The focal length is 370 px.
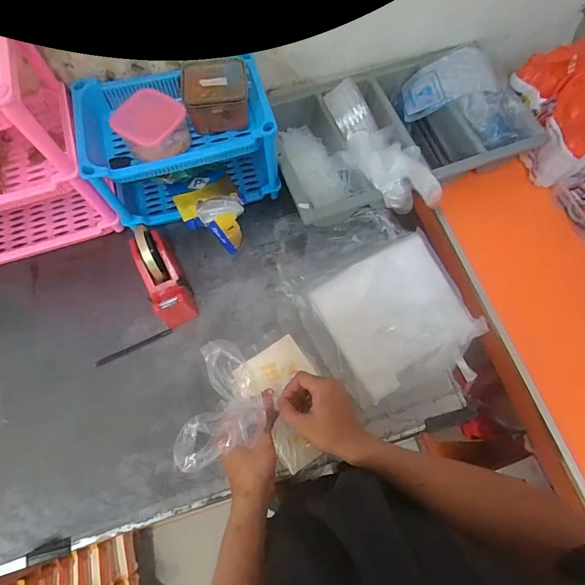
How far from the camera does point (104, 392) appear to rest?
0.634 m

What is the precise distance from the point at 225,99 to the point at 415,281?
1.439 ft

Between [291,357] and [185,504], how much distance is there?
11.16 inches

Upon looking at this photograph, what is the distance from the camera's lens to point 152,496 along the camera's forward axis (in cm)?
56.7

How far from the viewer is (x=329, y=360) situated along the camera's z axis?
636 millimetres

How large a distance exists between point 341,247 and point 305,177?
0.521 ft

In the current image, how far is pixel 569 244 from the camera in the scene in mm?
744

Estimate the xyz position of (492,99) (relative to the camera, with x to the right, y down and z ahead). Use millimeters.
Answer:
(376, -363, 692)

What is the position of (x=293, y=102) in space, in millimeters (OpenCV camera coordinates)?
(2, -387, 748)

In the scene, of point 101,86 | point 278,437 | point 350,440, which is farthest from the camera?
point 101,86

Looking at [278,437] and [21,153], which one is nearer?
[278,437]

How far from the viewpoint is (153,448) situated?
0.594 metres

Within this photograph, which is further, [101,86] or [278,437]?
[101,86]

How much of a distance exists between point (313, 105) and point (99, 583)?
1232 millimetres

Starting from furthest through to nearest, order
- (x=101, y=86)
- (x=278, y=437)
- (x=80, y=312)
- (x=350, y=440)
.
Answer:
(x=80, y=312), (x=101, y=86), (x=278, y=437), (x=350, y=440)

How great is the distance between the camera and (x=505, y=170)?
2.663ft

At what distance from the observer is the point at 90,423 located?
0.619 meters

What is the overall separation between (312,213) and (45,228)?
0.532 metres

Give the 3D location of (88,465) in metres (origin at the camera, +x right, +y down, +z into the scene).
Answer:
(-0.329, 0.280, 0.594)

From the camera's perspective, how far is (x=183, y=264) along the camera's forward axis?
70.8 cm

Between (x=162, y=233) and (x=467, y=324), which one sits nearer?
(x=467, y=324)

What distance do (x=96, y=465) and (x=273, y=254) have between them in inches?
18.32

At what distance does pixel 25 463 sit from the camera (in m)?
0.591
